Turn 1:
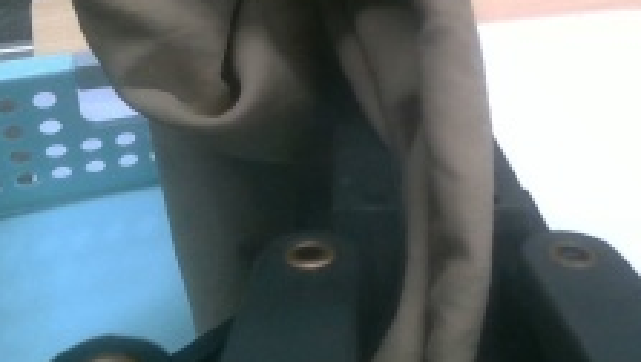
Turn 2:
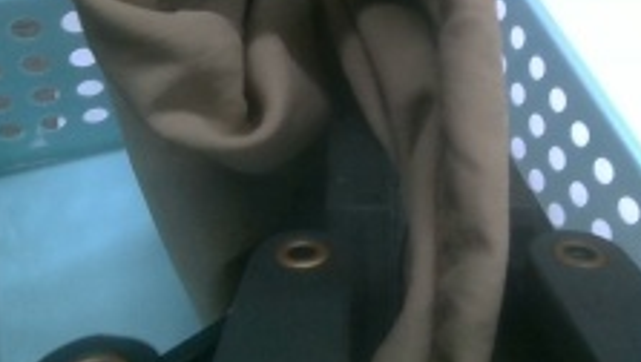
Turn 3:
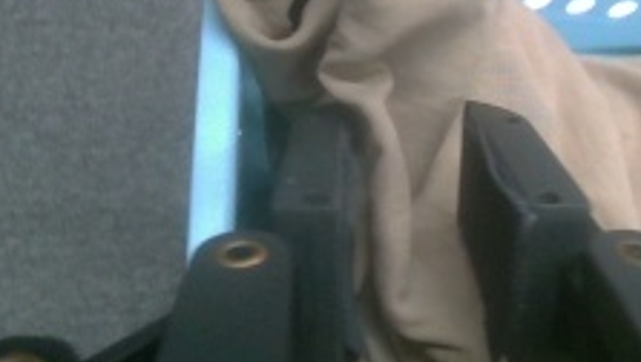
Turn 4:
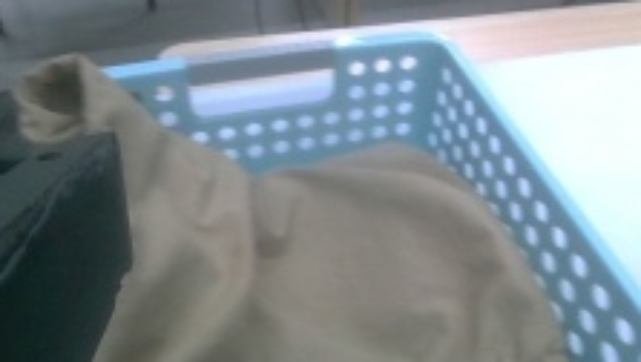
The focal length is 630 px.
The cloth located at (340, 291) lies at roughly 0.29 meters from the camera.
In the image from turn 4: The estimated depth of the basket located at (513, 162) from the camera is 0.29 meters.
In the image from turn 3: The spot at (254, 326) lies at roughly 0.06 meters from the camera.
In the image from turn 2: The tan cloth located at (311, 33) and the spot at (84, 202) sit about 0.17 meters from each other.
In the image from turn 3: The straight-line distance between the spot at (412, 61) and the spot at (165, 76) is 0.86 meters.
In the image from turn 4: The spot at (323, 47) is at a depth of 0.33 meters.
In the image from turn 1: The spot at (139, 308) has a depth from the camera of 0.29 meters.
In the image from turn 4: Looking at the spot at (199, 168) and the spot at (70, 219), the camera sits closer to the spot at (70, 219).
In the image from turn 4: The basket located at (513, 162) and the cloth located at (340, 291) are 0.10 meters apart.
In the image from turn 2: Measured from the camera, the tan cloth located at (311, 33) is 0.11 meters away.
